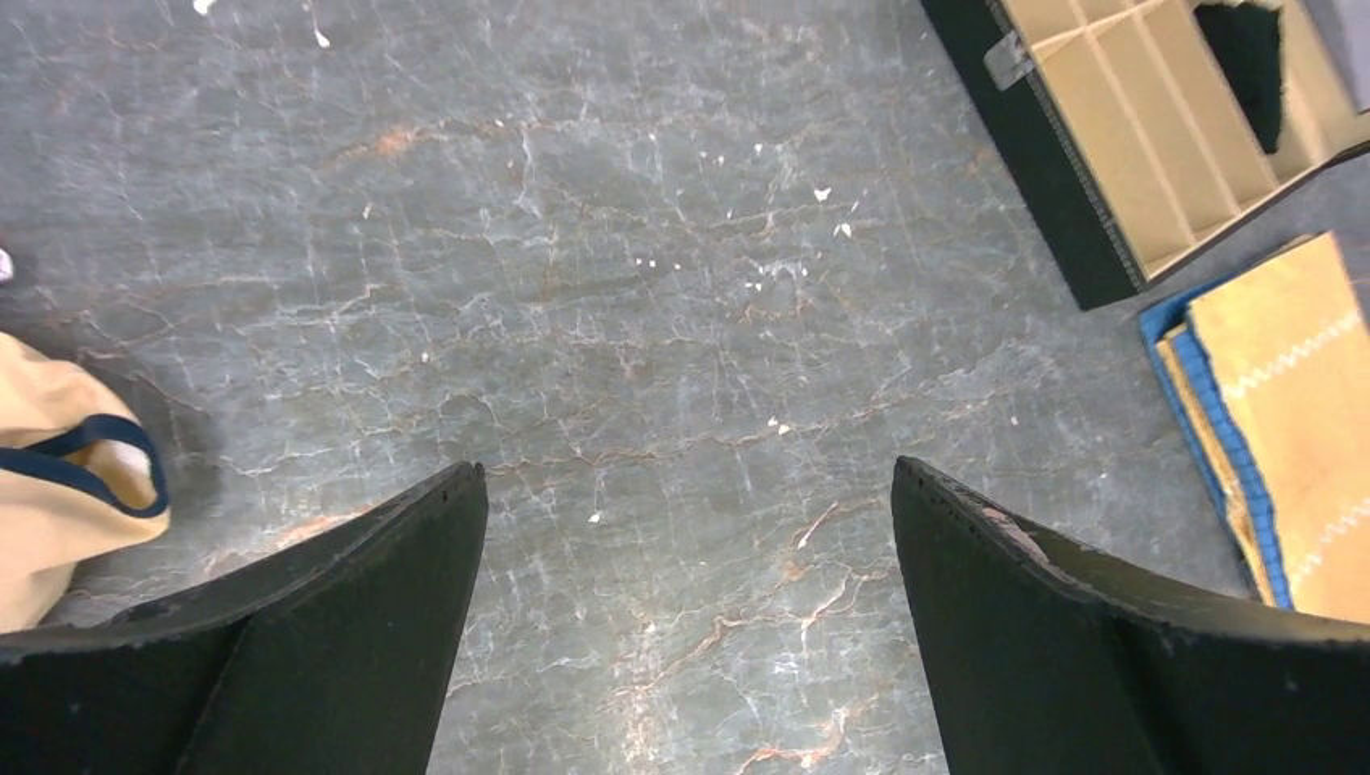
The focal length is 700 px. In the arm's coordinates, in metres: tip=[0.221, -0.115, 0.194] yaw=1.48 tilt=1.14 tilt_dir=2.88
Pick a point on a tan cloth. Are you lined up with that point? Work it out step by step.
Tan cloth: pixel (63, 525)
Going straight down, the gripper lands at: (545, 515)
Error right in the image ≈ -0.164 m
Error up in the image ≈ -0.008 m
Image right, in the arm's axes = (cos(yaw), sin(yaw)) = (cos(1.48), sin(1.48)) = (0.091, 0.996)
Image up, in the arm's axes = (-sin(yaw), cos(yaw)) = (-0.996, 0.091)
Move = error right × image right + error up × image up = -0.164 × (0.091, 0.996) + (-0.008) × (-0.996, 0.091) = (-0.007, -0.164) m
Target = tip + move = (0.221, -0.115) + (-0.007, -0.164) = (0.214, -0.279) m
Length of the move = √((-0.007)² + (-0.164)²) = 0.164 m
Lined up (within 0.02 m)? 0.164 ≥ 0.02, so no
